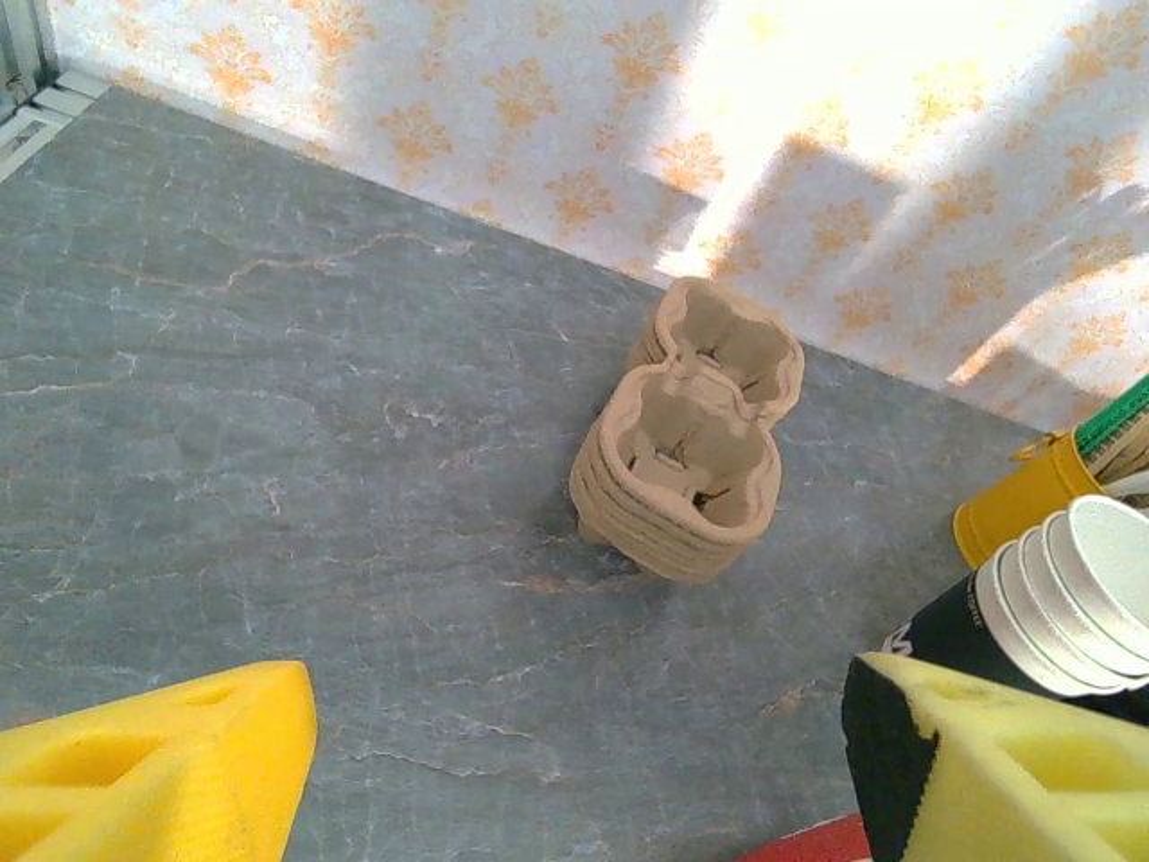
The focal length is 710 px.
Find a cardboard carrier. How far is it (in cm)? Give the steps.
Location: (692, 451)
Edges: (615, 391), (780, 479)
Size in pixels = √((780 - 615)² + (479 - 391)²) = 187 px
Real size ≈ 10.7 cm
Depth = focal length × real size / size in pixels = 710 × 10.7 / 187 = 40.6 cm
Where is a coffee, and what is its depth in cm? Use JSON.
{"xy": [1078, 582], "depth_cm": 33.7}
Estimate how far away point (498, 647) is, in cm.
37.5
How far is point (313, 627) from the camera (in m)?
0.347
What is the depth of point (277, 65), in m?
0.531
